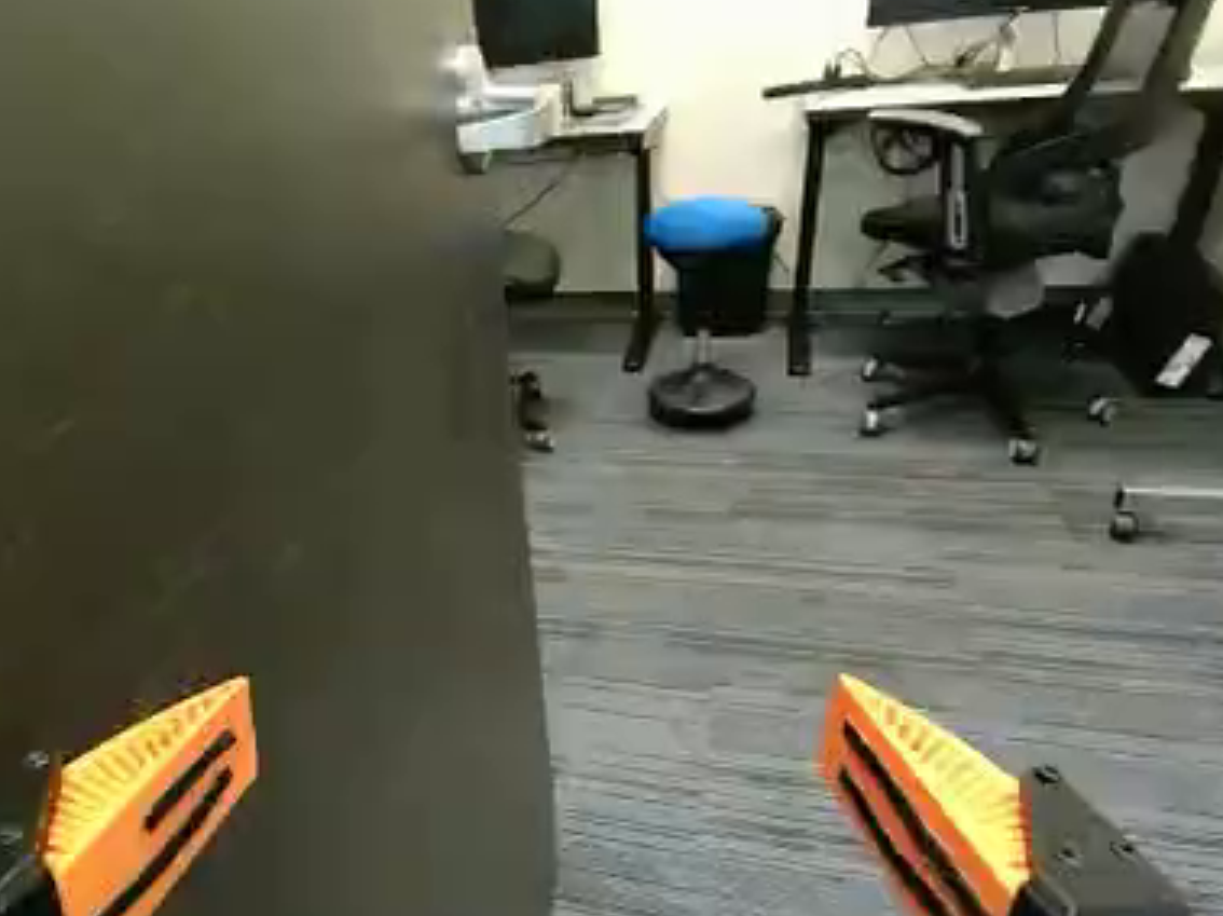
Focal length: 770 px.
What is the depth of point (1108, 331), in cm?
243.0
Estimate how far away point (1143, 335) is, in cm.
225.0
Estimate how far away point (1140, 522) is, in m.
1.664
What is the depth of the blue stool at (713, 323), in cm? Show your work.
True size: about 61.2 cm
Edges: (713, 199), (713, 428)
Apparent size = 428 - 199 = 229 px
Depth = focal length * true size / apparent size = 770 * 61.2 / 229 = 205.8 cm
